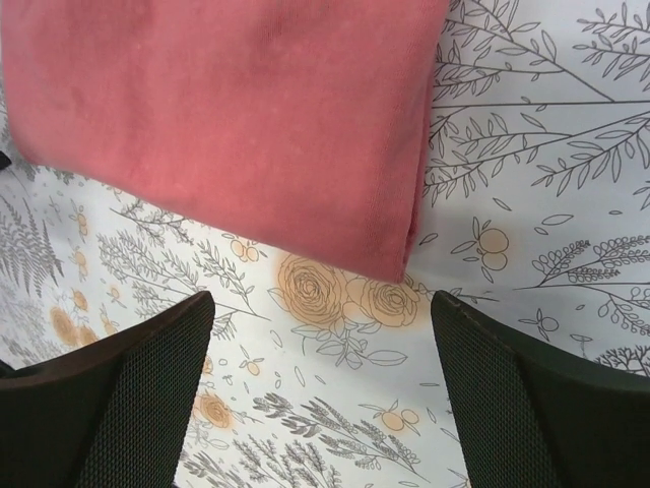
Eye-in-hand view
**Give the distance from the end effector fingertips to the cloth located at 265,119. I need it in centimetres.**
7.3 centimetres

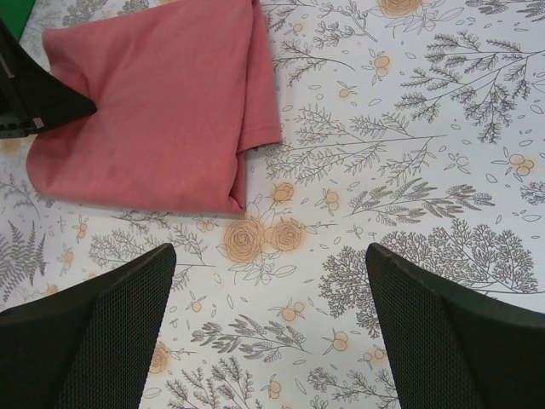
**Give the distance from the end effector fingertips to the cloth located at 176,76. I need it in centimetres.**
24.8 centimetres

